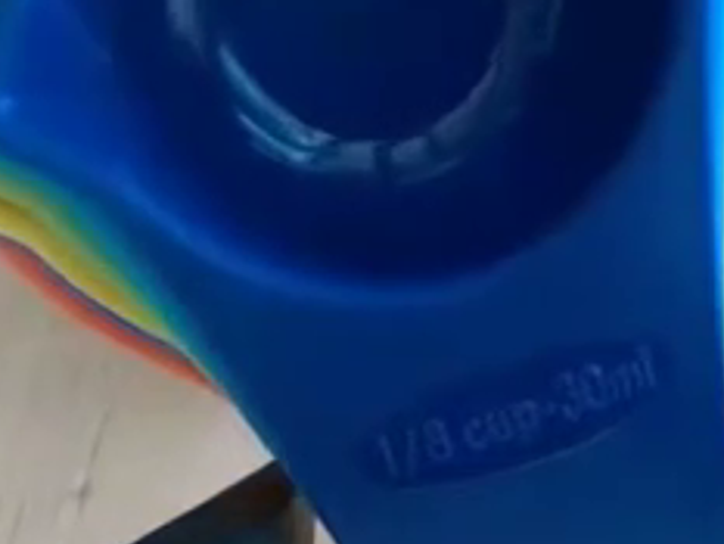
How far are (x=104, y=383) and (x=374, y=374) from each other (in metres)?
0.09

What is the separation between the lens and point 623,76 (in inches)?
2.94

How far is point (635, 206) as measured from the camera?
2.93 inches

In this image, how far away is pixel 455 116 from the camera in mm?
82

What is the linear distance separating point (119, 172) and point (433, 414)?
0.03m

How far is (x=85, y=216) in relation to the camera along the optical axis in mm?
77

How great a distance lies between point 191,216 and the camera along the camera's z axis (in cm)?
7.7

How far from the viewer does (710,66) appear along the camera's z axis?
7.2 cm

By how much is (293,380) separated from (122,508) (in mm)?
95

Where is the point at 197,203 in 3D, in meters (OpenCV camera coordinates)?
(-0.012, -0.005, 0.078)

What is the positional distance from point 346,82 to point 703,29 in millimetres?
28

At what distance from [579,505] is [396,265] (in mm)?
26

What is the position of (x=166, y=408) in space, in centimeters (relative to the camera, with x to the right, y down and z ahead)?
(-3.0, 2.1, 16.0)

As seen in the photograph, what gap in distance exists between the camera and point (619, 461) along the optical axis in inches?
3.20

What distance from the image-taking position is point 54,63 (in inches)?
3.00

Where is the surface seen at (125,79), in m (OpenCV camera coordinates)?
(-0.018, -0.014, 0.080)

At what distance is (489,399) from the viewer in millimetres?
79
